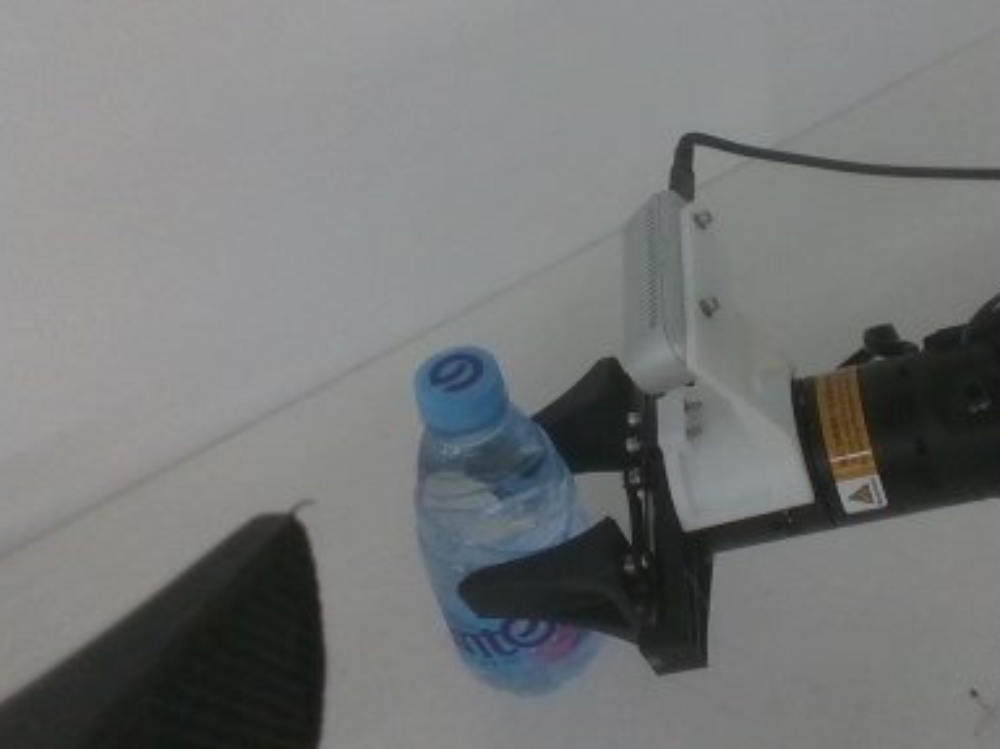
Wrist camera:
Input: Distance, please: fingertips to the bottle. [centimetres] A rough figure will do. Leave out the unit.
Output: 33
